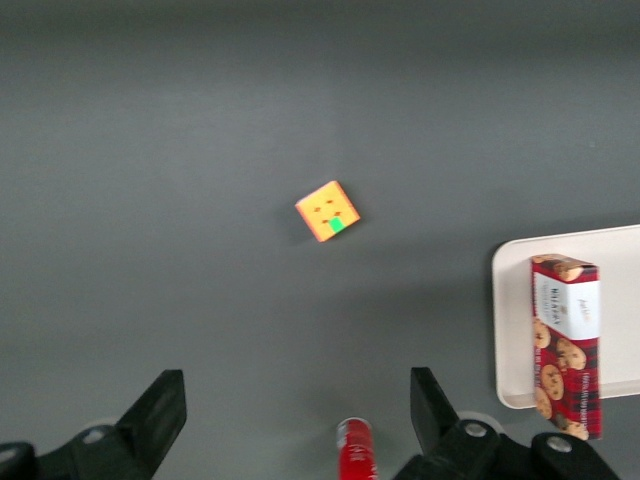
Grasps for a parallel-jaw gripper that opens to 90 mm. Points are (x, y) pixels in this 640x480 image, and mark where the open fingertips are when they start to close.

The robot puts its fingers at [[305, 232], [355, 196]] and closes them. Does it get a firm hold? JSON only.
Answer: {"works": true}

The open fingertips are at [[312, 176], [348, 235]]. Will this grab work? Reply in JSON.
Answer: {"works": true}

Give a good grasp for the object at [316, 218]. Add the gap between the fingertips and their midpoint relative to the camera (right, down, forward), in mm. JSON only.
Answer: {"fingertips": [[302, 224], [351, 192]], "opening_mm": 75, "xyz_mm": [5, -47, 501]}

